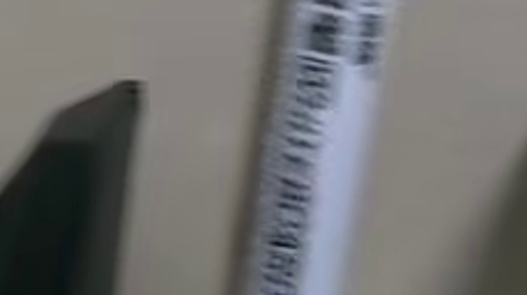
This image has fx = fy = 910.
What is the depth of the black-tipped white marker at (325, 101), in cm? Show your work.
True size ≈ 1.5 cm
Edge pixels: (279, 93), (376, 110)
Apparent size = sqrt((376 - 279)^2 + (110 - 93)^2) = 98 px
Depth = focal length * true size / apparent size = 910 * 1.5 / 98 = 13.9 cm
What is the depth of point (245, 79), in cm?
14.1
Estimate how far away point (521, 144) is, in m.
0.141
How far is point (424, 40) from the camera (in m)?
0.138
